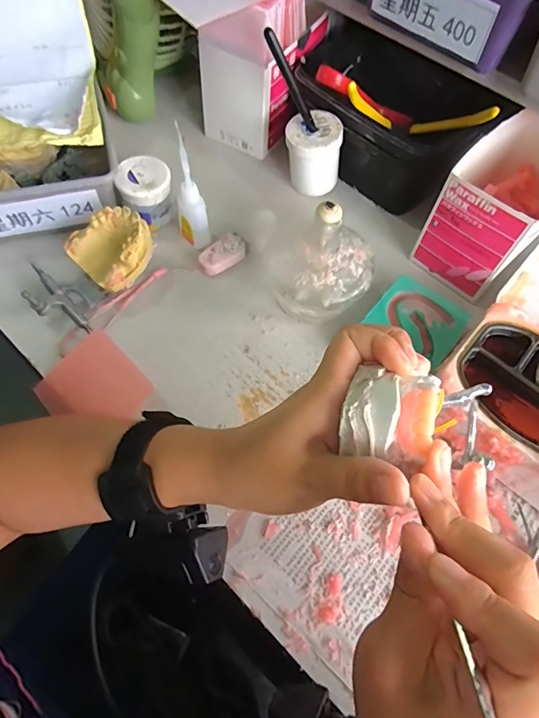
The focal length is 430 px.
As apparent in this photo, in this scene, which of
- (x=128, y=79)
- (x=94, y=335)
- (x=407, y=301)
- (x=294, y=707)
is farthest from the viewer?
(x=128, y=79)

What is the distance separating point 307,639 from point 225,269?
0.998ft

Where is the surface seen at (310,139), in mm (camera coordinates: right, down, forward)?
(41, -219, 426)

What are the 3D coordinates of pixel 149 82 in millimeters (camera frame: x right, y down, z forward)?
(-135, -313, 485)

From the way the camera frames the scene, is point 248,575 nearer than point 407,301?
Yes

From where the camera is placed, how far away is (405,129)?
0.478 meters

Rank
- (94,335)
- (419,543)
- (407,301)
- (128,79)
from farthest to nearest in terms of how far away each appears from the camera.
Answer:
(128,79), (407,301), (94,335), (419,543)

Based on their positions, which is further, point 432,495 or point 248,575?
point 248,575

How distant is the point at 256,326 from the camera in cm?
39.0

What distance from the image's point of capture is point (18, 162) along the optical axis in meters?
0.425

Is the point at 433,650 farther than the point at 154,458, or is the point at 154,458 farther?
the point at 154,458

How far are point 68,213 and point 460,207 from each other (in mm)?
353

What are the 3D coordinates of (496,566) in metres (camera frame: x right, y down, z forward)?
(0.080, 0.073, 0.153)

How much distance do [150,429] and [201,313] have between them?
151 millimetres

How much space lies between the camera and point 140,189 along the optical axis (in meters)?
0.397

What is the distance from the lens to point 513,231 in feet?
1.132

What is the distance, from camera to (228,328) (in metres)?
0.385

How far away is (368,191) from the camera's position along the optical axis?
477 mm

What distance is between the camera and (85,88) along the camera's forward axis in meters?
0.406

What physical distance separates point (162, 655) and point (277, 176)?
1.625 ft

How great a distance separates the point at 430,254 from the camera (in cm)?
42.0

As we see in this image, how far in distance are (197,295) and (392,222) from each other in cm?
23.8

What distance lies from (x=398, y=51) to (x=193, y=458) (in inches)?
20.89
